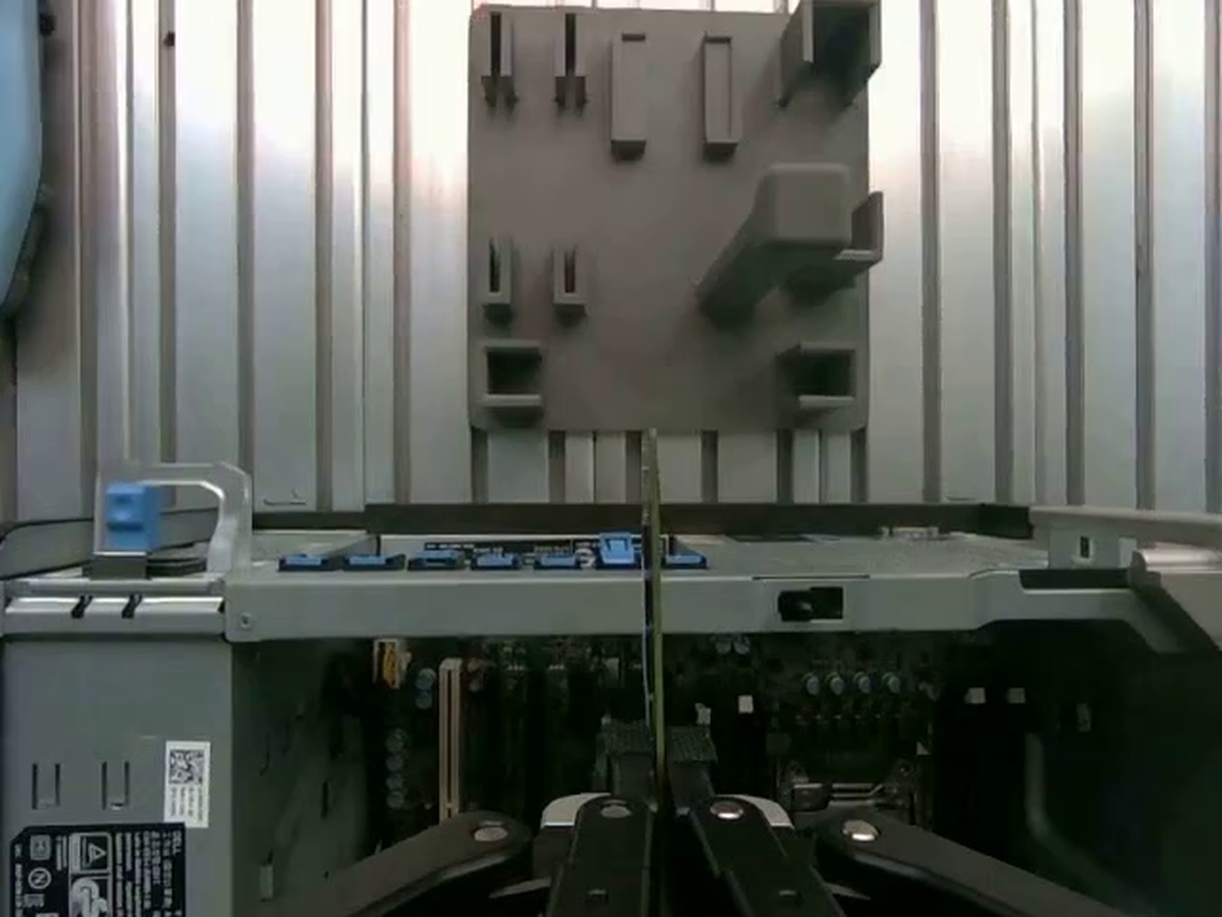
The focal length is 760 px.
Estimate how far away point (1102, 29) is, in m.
0.405
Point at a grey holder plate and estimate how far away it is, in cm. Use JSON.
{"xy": [631, 134], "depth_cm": 37.5}
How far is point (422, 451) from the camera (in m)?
0.387
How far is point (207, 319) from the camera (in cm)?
38.3
